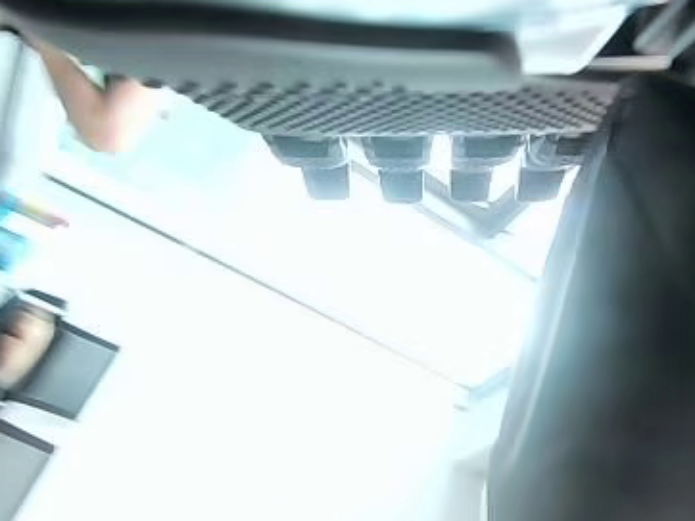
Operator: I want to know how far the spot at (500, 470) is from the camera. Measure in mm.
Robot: 68 mm
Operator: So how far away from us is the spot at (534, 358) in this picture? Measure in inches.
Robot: 2.5 in
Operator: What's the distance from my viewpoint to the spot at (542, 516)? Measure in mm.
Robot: 57 mm
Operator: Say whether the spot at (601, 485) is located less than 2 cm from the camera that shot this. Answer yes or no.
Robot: No
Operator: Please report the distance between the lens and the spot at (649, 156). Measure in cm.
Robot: 4.8 cm
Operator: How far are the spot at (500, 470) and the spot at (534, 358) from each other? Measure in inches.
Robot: 0.6 in
